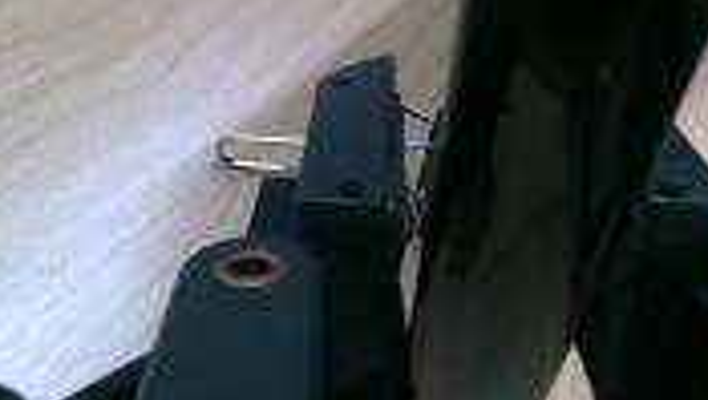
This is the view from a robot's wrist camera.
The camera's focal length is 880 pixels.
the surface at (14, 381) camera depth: 23.7 cm
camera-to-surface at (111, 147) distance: 28.2 cm
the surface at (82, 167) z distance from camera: 27.6 cm
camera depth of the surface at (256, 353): 6.4 cm
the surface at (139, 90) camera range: 29.7 cm
